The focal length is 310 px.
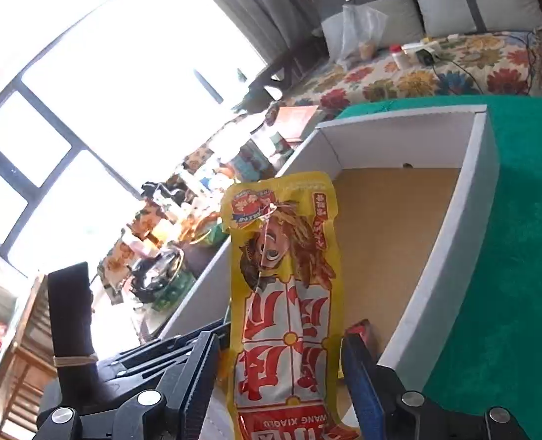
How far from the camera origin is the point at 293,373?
10.0 centimetres

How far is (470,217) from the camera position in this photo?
252 millimetres

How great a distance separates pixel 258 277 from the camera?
120 mm

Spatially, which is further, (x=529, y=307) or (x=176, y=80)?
(x=176, y=80)

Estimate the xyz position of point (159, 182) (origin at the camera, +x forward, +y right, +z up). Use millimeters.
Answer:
(1298, -497, 177)

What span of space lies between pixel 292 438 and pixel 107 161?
3.094 m

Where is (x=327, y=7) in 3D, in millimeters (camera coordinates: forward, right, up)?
(1328, 288, 1156)

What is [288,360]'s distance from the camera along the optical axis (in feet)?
0.335

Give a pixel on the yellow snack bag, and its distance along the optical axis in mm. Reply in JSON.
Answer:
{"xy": [286, 329], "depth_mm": 108}

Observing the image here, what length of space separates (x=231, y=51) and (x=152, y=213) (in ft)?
4.363

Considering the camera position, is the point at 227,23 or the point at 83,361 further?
the point at 227,23

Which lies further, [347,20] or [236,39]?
[236,39]

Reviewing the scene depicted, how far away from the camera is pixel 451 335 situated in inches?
9.95

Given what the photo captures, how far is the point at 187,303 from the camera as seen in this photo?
412 millimetres

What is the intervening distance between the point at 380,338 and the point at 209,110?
10.401ft

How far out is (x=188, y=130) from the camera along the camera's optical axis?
3.016 meters

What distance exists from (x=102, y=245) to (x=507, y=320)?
10.571 feet

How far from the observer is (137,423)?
5.8cm
